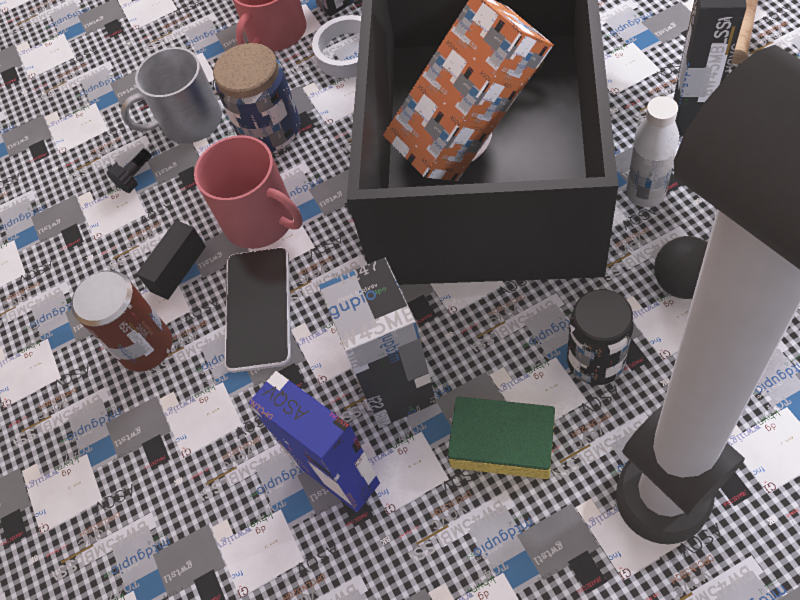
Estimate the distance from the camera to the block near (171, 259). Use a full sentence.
In this image, the depth of the block near (171, 259) is roughly 988 mm.

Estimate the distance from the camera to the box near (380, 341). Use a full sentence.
In this image, the depth of the box near (380, 341) is roughly 743 mm.

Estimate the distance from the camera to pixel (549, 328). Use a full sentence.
In this image, the depth of pixel (549, 328) is roughly 927 mm.

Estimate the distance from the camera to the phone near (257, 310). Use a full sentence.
In this image, the depth of the phone near (257, 310) is roughly 978 mm.

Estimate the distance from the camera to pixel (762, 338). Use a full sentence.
In this image, the depth of pixel (762, 338) is roughly 439 mm.

